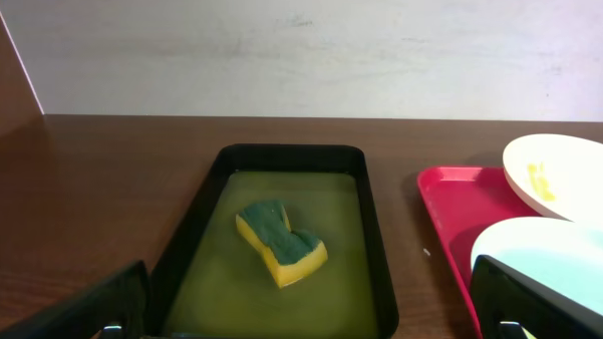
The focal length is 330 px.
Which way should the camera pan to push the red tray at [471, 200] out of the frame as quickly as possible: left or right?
left

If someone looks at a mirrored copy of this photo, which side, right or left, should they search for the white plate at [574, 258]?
left

